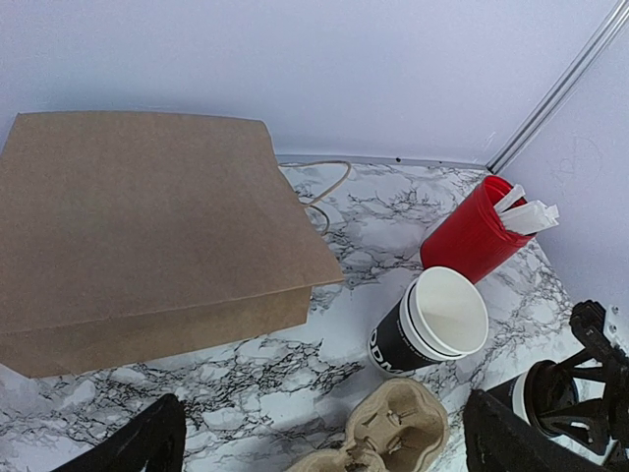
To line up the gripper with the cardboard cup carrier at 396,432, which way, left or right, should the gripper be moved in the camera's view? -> right
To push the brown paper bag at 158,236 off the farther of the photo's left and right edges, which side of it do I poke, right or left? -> left
